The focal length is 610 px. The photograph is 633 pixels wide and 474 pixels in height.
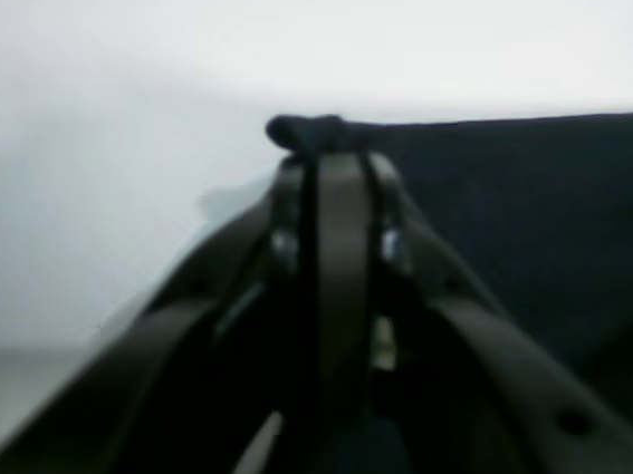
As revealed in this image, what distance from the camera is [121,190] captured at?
0.16 meters

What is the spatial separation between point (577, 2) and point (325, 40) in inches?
2.78

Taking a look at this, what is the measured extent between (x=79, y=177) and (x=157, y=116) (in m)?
0.03

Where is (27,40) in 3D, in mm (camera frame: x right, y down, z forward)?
(-76, -52, 158)

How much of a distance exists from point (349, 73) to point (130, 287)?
80mm

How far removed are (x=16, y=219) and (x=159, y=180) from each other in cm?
3.7

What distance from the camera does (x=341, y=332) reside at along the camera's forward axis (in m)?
0.10

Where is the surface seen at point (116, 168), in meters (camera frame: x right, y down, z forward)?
(-0.052, -0.018, 0.157)

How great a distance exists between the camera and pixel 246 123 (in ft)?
0.52

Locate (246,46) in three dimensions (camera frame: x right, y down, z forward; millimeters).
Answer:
(-19, -51, 160)

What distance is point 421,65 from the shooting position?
160 mm

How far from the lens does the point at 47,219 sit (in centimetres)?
15.6

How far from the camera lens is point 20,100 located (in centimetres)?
15.8

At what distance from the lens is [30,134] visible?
15.7cm

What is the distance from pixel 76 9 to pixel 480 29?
0.357 feet

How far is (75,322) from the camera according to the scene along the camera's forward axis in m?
0.15

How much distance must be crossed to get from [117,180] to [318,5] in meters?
0.07

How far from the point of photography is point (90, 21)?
0.522ft
